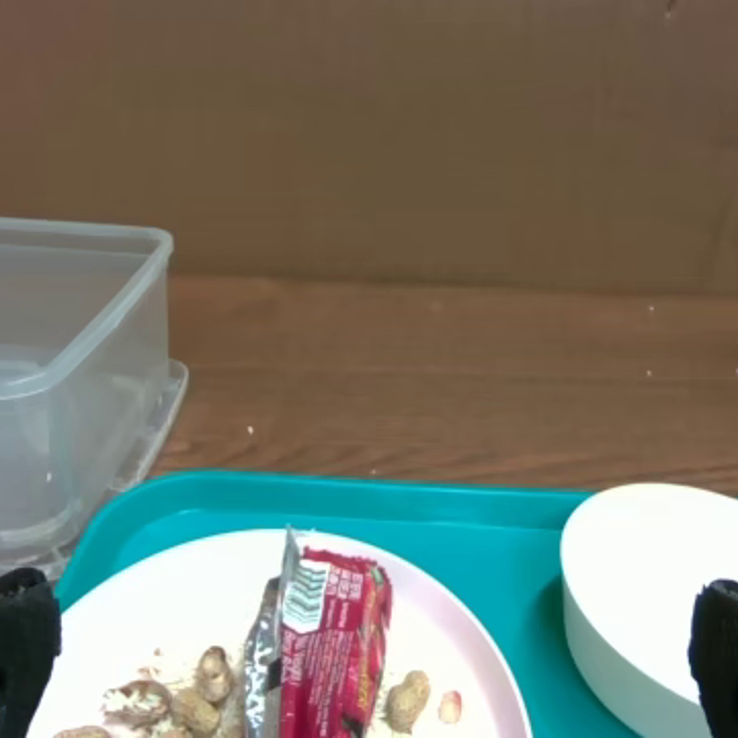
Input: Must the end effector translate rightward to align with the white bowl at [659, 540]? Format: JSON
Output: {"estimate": true}
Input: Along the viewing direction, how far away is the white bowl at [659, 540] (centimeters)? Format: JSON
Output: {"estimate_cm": 31.2}
